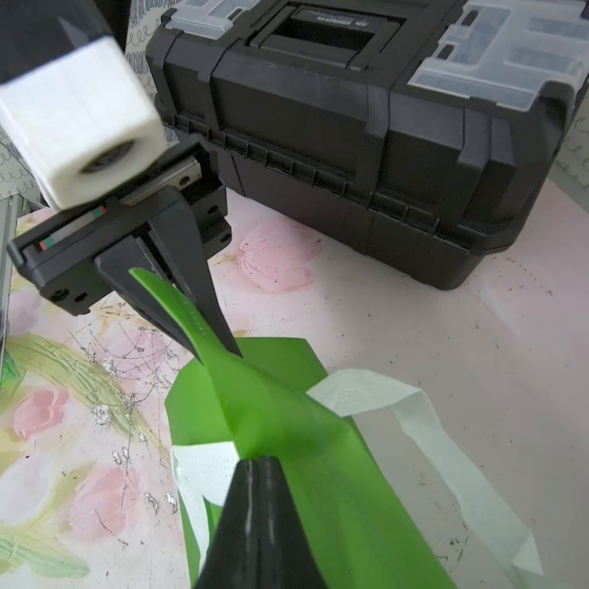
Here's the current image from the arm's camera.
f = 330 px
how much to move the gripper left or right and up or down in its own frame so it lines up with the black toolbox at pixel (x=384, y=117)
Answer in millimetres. right: 95 millimetres; up: 84 millimetres
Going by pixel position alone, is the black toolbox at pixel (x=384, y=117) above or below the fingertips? above
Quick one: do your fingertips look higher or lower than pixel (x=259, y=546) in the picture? higher
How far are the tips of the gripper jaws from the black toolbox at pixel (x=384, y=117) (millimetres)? 248 millimetres
